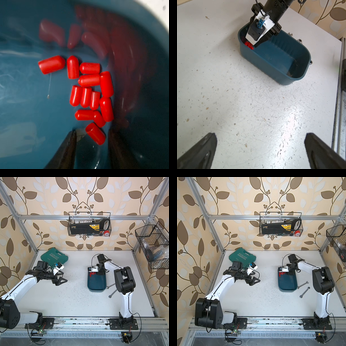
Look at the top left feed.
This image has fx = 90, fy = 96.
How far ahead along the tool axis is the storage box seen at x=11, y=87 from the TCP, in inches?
0.3 inches
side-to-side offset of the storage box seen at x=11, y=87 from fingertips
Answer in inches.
2.6 inches left
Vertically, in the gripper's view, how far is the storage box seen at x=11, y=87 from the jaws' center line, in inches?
1.9 inches up
